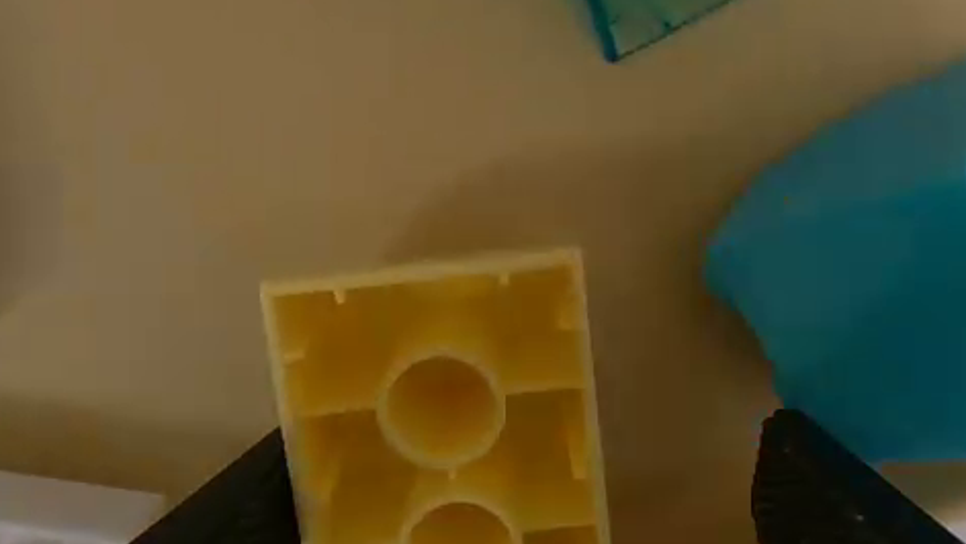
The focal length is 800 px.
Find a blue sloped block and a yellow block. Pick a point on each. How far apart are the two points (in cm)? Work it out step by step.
Blue sloped block: at (891, 266), depth ≈ 7.8 cm
Yellow block: at (443, 412), depth ≈ 8.2 cm
Gap in the image plane ≈ 4.7 cm
Depth gap = 8.2 − 7.8 = 0.4 cm
Total distance = √(gap in the image plane² + depth gap²) = √(4.7² + 0.4²) = 4.7 cm
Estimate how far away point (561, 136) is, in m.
0.101
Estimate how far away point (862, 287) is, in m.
0.081
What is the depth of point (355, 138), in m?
0.100
